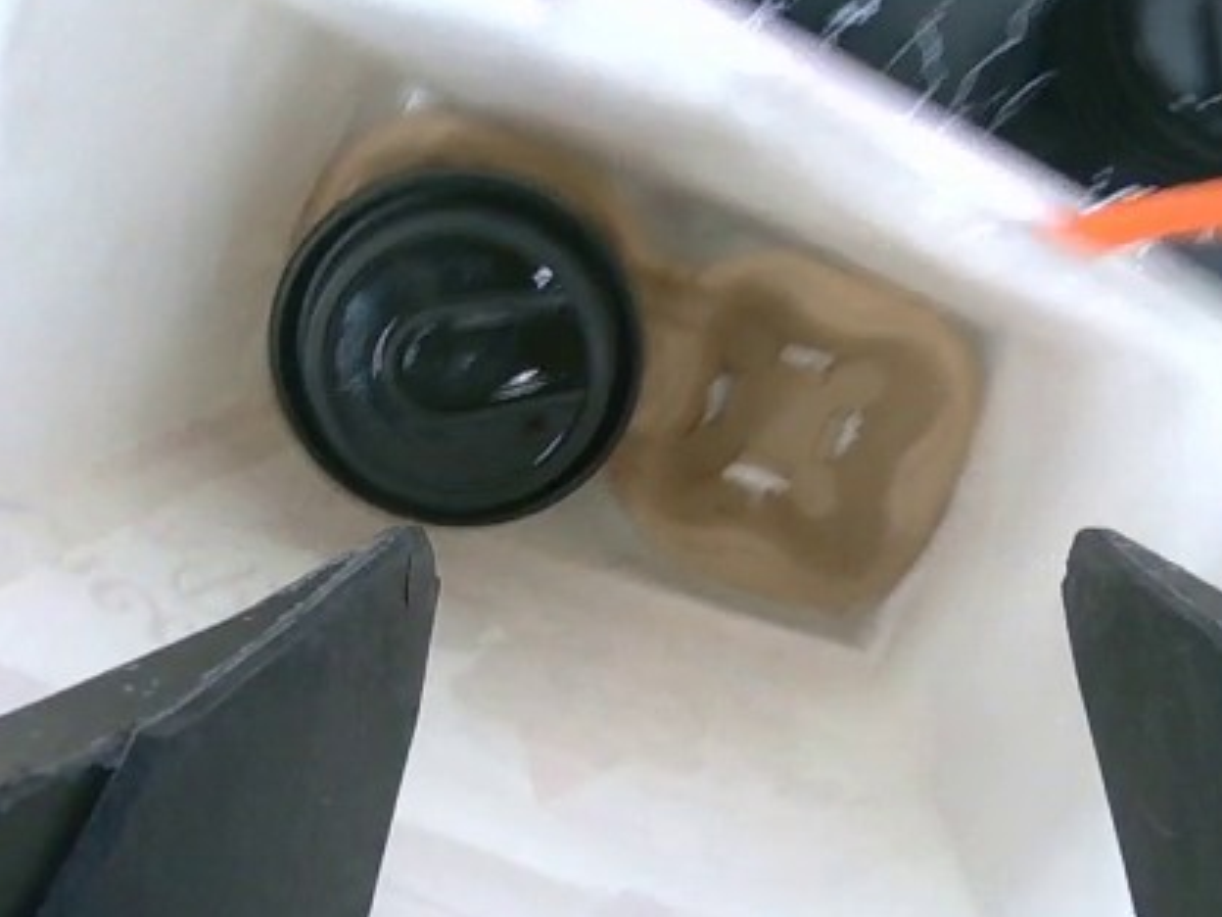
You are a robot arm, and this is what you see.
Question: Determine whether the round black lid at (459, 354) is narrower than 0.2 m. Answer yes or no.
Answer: Yes.

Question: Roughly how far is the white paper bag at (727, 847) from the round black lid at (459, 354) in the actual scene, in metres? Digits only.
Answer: 0.130

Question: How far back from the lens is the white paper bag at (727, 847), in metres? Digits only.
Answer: 0.212

